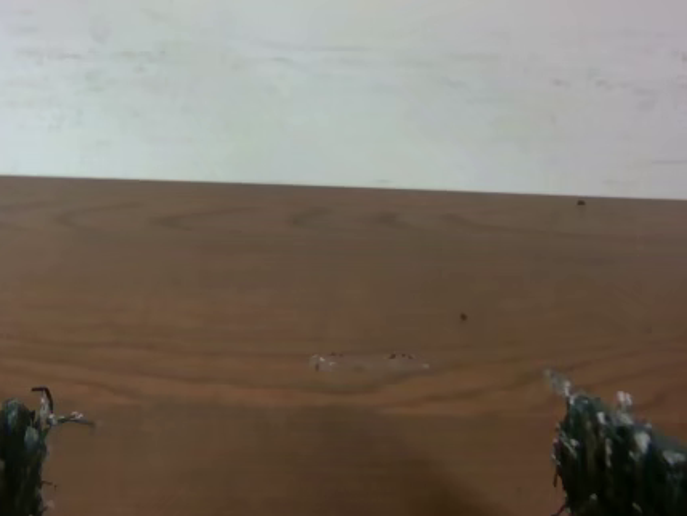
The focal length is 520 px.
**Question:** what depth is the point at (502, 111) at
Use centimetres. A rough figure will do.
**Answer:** Its depth is about 60 cm.

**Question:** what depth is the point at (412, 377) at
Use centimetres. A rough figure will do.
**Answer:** Its depth is about 36 cm.

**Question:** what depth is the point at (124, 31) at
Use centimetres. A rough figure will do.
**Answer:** Its depth is about 52 cm.

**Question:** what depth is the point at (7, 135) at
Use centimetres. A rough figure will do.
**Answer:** Its depth is about 56 cm.

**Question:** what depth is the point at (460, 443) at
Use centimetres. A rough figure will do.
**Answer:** Its depth is about 31 cm.

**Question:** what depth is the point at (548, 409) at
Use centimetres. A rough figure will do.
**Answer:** Its depth is about 35 cm.

